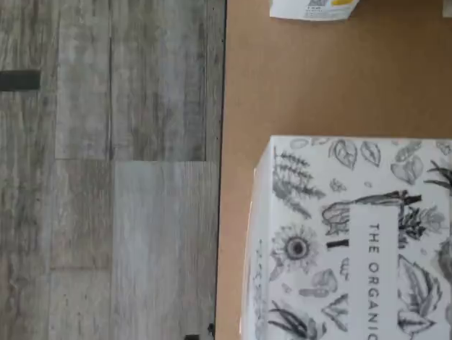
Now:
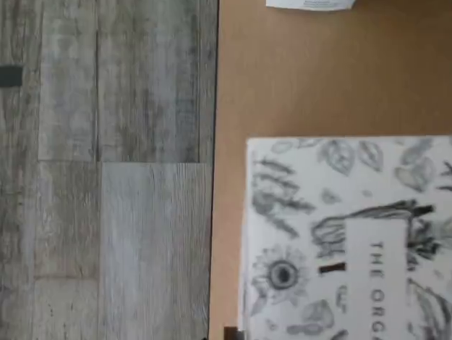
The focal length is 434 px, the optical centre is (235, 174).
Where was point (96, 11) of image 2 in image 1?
[110, 19]
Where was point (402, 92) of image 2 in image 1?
[395, 96]
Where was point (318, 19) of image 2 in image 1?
[318, 28]
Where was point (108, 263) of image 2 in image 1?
[120, 255]
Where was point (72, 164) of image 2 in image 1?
[87, 162]
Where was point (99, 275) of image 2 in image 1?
[112, 267]
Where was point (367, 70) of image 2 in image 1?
[362, 76]
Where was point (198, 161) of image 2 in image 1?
[205, 159]
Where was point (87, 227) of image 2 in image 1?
[100, 221]
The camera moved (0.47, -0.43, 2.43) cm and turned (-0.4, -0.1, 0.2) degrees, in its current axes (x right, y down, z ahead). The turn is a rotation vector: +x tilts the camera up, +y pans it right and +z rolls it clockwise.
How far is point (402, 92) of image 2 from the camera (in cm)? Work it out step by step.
In image 1: (395, 96)
Lens distortion: small
Corrected for the turn = (395, 96) rotated by (0.4, 0.1, -0.2) degrees = (396, 92)
Disparity in x = 396 − 402 = -6 px, too small to triangulate
Estimated depth ≈ 29.7 cm
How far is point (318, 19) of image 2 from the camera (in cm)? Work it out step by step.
In image 1: (318, 28)
Lens distortion: small
Corrected for the turn = (318, 28) rotated by (0.4, 0.1, -0.2) degrees = (318, 24)
Disparity in y = 24 − 19 = 5 px, too small to triangulate
Estimated depth ≈ 29.9 cm
